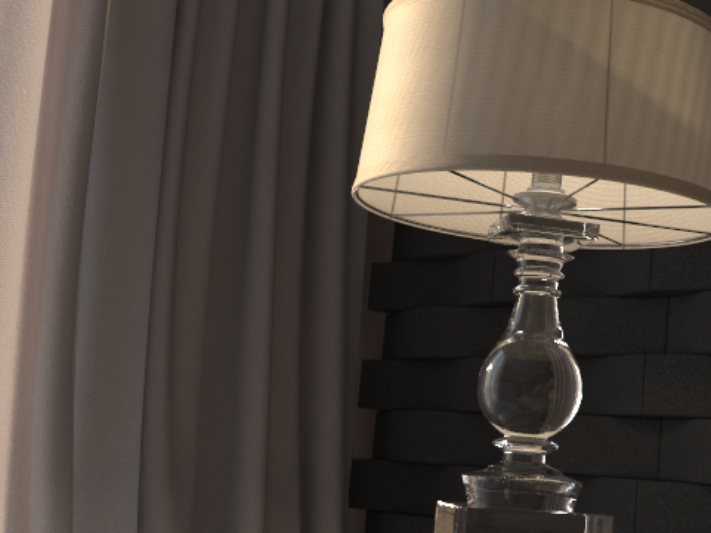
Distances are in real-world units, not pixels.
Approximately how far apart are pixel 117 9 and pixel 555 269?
4.07 feet

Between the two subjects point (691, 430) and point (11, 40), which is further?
point (11, 40)

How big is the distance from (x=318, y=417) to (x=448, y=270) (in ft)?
1.27

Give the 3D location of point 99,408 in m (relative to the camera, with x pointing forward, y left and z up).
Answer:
(2.36, 0.43, -0.24)

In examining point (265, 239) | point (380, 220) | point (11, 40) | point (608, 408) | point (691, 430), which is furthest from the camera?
point (380, 220)

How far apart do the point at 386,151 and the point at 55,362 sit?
0.97 m

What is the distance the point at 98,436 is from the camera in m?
2.35

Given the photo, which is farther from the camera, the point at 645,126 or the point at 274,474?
the point at 274,474

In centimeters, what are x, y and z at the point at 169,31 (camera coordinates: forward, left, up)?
(249, 33, 43)

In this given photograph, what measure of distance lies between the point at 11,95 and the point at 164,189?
12.6 inches

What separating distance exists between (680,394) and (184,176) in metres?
1.06

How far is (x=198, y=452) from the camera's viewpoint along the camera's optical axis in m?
2.56

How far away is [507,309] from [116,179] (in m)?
0.74

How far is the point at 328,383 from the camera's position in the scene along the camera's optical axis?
104 inches

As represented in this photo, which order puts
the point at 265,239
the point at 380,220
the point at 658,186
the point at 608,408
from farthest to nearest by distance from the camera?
the point at 380,220
the point at 265,239
the point at 608,408
the point at 658,186

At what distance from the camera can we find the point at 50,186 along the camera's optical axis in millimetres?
2316

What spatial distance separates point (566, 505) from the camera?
4.88 feet

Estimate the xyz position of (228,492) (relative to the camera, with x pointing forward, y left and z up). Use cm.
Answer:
(248, 23, -42)

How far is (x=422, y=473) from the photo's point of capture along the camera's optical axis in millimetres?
2532

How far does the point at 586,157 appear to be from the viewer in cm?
136

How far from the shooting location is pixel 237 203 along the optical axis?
8.71 ft

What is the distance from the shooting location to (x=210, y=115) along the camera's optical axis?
2.58m

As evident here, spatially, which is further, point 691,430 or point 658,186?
point 691,430
